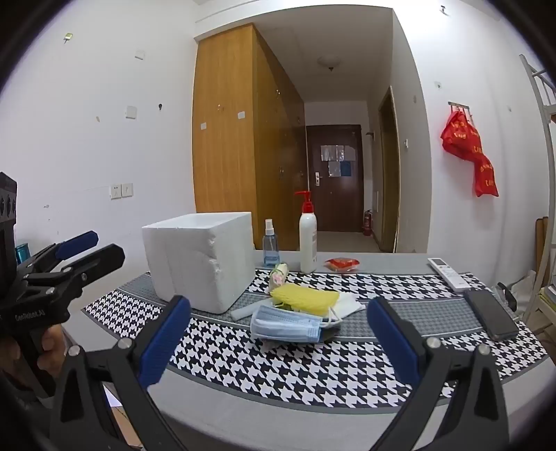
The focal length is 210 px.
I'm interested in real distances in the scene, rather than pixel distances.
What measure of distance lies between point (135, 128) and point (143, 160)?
0.237 meters

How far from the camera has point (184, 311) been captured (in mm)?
98

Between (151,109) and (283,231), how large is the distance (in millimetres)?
1773

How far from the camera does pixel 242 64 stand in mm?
1329

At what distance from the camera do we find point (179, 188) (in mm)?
1552

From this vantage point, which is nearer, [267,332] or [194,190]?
[267,332]

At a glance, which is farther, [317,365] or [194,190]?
[194,190]

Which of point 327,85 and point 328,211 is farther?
point 328,211

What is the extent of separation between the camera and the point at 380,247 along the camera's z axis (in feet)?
9.226

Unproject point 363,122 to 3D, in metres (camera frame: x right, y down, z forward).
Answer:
(1.595, -2.121, 3.333)

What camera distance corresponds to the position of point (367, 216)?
362.2 cm

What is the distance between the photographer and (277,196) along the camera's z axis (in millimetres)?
2122

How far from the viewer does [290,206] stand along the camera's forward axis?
104.25 inches

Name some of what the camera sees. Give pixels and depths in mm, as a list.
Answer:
- foam box (202, 257): 331 mm
- yellow sponge (306, 299): 359 mm
- pump bottle (308, 239): 496 mm
- houndstooth tablecloth (278, 368): 235 mm

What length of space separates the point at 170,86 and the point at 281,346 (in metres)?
1.875

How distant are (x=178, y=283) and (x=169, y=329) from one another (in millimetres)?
316

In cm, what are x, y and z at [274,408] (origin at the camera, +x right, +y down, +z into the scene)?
(-0.4, 18.6, 17.3)

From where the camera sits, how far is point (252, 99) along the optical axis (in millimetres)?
1398
